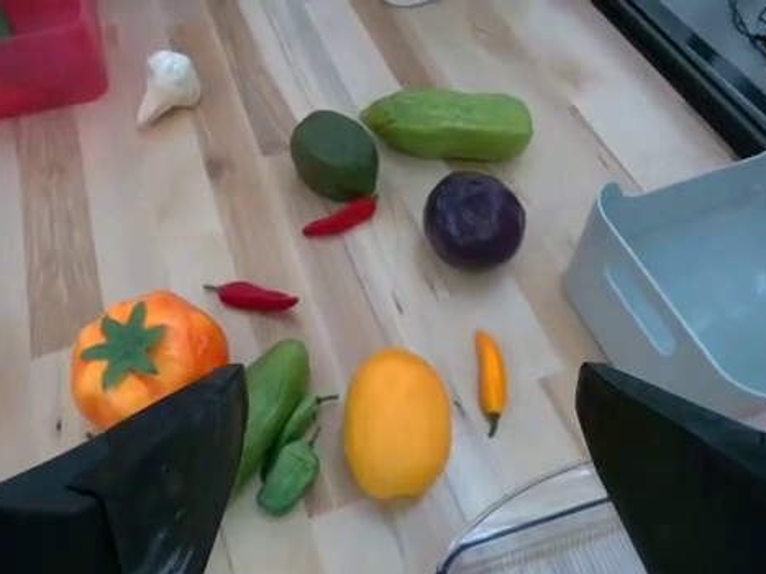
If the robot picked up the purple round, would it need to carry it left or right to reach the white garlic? left
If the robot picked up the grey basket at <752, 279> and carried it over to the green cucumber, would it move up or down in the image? up
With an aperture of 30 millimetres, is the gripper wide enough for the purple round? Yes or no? No
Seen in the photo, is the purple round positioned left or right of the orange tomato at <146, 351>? right
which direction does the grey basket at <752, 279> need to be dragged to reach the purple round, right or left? left
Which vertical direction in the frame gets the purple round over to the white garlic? up
